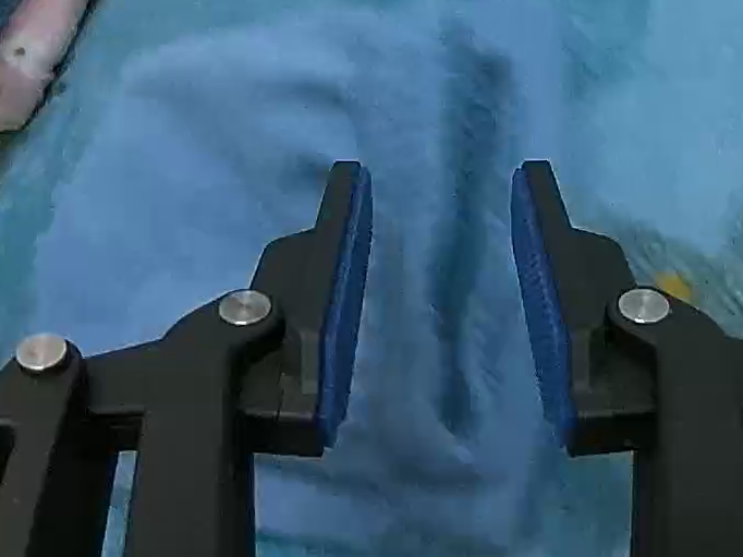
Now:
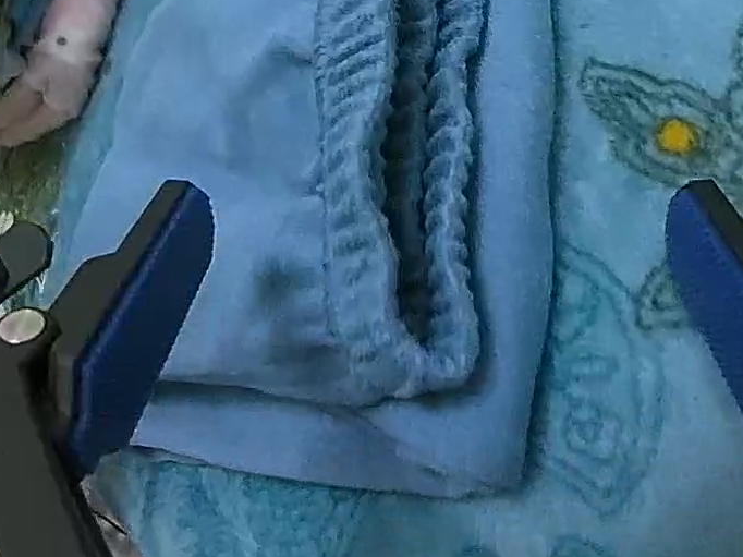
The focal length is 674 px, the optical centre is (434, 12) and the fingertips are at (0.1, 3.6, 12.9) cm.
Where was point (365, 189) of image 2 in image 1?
[421, 305]
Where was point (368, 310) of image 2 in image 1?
[414, 406]
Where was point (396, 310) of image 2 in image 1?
[438, 408]
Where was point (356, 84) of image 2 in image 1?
[407, 209]
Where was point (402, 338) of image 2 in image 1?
[443, 433]
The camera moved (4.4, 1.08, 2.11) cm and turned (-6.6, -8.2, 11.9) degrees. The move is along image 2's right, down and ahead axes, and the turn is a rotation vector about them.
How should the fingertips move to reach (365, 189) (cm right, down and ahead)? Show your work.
Match in image 1: (421, 305)
Lens distortion: large, but it has little effect on this depth
Corrected for the turn = (421, 305) rotated by (6.6, 8.2, -11.9) degrees = (567, 207)
Shift in x = 567 - 365 = 202 px
Pixels from centre = 567 - 434 = 133 px
Depth = (focal length * move right - pixels from centre * move ahead) / shift = (674 * 4.4 - 133 * 2.11) / 202 = (2965.6 - 280.63) / 202 = 2684.97 / 202 = 13.3 cm
Right of the camera = (x - centre x) * depth / focal length = (365 - 434) * 13.3 / 674 = -1.4 cm
Down from the camera = (y - centre y) * depth / focal length = (189 - 12) * 13.3 / 674 = 3.5 cm
Offset = (right, down, depth) - fingertips = (-1.4, 3.5, 13.3) - (0.1, 3.6, 12.9) = (-1.5, -0.1, 0.4) cm
Between the fingers? yes
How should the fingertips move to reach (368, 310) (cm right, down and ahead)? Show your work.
Match in image 1: (414, 406)
Lens distortion: large, but it has little effect on this depth
Corrected for the turn = (414, 406) rotated by (6.6, 8.2, -11.9) degrees = (579, 299)
Shift in x = 579 - 368 = 211 px
Pixels from centre = 579 - 434 = 145 px
Depth = (focal length * move right - pixels from centre * move ahead) / shift = (674 * 4.4 - 145 * 2.11) / 211 = (2965.6 - 305.95) / 211 = 2659.65 / 211 = 12.6 cm
Right of the camera: about -1.3 cm
Down from the camera: about 6.0 cm
Offset = (right, down, depth) - fingertips = (-1.3, 6.0, 12.6) - (0.1, 3.6, 12.9) = (-1.4, 2.4, -0.3) cm
Between the fingers? no
